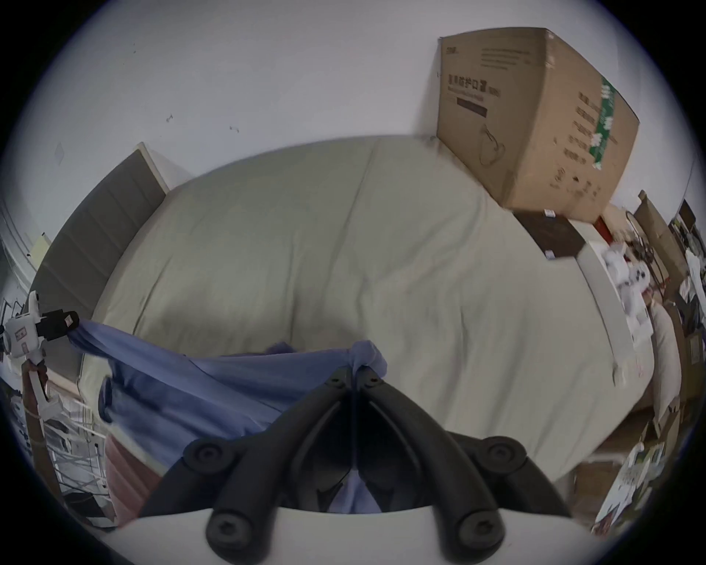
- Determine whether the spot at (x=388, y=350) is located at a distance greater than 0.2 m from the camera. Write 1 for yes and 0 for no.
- 1
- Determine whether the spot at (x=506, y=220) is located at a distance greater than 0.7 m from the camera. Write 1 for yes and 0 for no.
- 0
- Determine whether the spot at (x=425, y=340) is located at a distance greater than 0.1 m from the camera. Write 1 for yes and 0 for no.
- 1
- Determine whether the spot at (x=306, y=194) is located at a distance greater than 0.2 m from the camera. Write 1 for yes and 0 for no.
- 1
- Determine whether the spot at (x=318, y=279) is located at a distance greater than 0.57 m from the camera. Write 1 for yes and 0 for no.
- 0
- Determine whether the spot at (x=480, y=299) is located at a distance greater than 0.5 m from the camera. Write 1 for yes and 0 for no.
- 0
